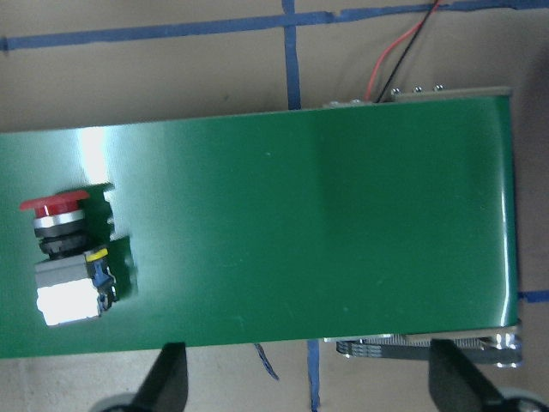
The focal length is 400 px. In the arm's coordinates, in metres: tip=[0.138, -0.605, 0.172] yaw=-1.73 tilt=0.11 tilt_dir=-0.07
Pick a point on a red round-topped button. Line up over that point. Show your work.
Red round-topped button: at (60, 203)
Going straight down, the gripper lands at: (296, 292)
Error right in the picture ≈ -0.146 m
Error up in the picture ≈ 0.061 m
Picture right, in the arm's axes = (cos(yaw), sin(yaw)) = (cos(-1.73), sin(-1.73)) = (-0.159, -0.987)
Picture up, in the arm's axes = (-sin(yaw), cos(yaw)) = (0.987, -0.159)
Move = error right × picture right + error up × picture up = -0.146 × (-0.159, -0.987) + 0.061 × (0.987, -0.159) = (0.083, 0.134) m
New position = tip + move = (0.138, -0.605) + (0.083, 0.134) = (0.221, -0.471) m
Distance to move = √(0.083² + 0.134²) = 0.158 m
Already lined up (within 0.02 m)? 0.158 ≥ 0.02, so no
